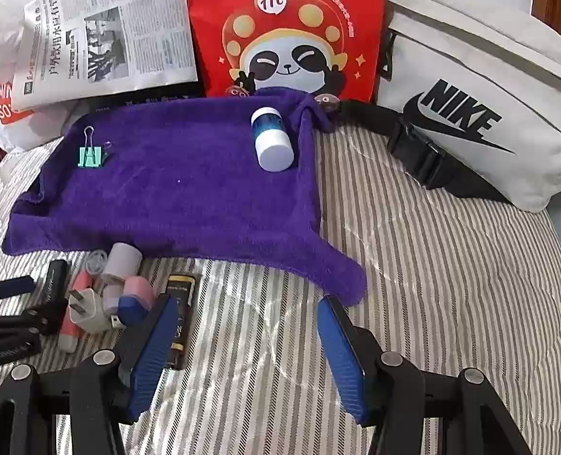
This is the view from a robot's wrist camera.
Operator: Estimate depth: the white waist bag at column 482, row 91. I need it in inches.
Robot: Somewhere near 9 inches.
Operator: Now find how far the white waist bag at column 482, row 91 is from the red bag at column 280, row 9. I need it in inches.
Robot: Approximately 9 inches.
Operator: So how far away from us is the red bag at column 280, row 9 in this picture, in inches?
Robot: It's about 11 inches away.
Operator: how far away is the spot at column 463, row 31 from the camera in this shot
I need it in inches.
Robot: Estimated at 8 inches.
